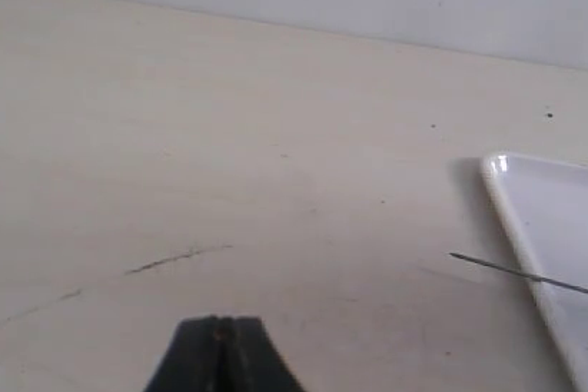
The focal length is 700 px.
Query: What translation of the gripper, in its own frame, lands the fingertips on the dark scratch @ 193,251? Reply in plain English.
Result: It's 0.011 m to the left, 0.102 m down and 0.254 m forward.
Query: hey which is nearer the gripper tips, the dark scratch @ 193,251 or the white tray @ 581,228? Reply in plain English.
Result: The dark scratch.
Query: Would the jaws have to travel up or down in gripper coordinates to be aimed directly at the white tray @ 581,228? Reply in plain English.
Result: In the end effector's frame, pointing straight at the white tray @ 581,228 requires the gripper to move down.
